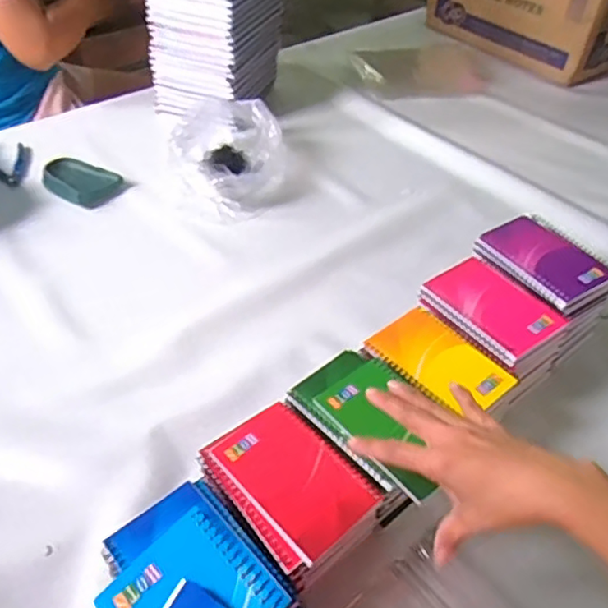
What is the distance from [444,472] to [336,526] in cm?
10.7

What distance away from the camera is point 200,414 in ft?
2.019

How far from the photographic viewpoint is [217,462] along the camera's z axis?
512 mm

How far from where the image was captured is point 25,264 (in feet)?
2.517

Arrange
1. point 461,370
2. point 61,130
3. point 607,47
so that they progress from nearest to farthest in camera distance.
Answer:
point 461,370, point 61,130, point 607,47

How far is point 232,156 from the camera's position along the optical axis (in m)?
0.952

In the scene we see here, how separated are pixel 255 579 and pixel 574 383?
460mm

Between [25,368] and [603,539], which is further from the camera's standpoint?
[25,368]

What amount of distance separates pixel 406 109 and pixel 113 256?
584mm

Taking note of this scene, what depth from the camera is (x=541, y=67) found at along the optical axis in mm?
1153

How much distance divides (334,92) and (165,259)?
50.4 centimetres

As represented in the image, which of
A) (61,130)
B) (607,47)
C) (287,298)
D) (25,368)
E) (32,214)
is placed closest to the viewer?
(25,368)

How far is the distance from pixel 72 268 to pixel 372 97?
24.52 inches

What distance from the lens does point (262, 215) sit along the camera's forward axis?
2.878 feet

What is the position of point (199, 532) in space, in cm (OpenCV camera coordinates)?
(-6.6, 14.3, 37.7)

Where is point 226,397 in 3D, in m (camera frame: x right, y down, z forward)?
(-0.082, 0.099, 0.634)

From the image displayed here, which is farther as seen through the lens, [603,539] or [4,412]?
[4,412]

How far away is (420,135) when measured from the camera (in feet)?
3.327

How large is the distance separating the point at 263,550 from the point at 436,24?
1.212 meters

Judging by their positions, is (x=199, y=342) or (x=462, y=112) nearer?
(x=199, y=342)

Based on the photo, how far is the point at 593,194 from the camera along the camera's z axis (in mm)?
912

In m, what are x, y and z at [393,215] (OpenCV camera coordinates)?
(0.132, -0.131, 0.891)

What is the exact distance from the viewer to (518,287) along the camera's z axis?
0.648m
